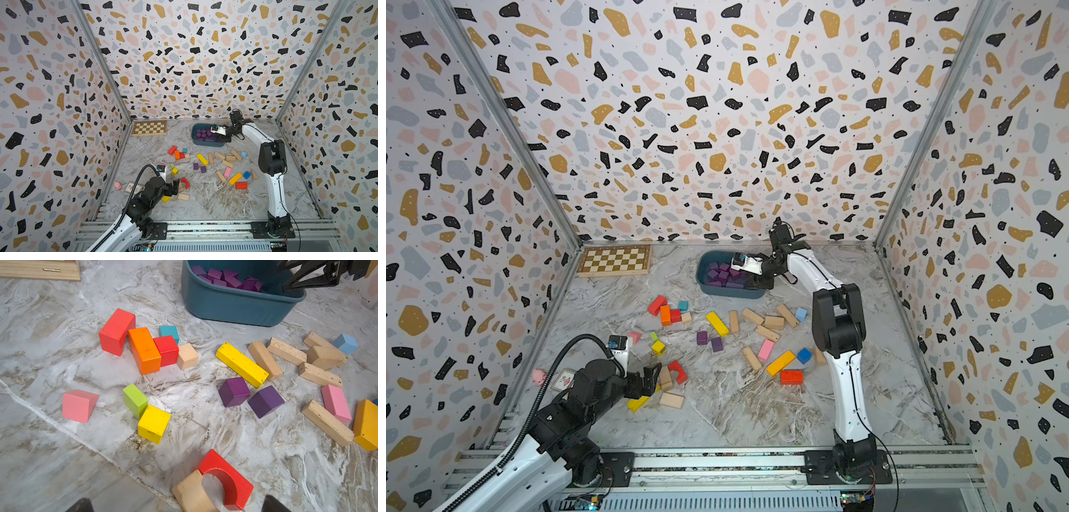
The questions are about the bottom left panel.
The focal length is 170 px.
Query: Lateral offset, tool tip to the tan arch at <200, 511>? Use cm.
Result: To be in line with the tan arch at <200, 511>, the fingertips should slide 2.3 cm to the right.
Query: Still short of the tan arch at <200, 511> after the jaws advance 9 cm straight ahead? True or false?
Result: False.
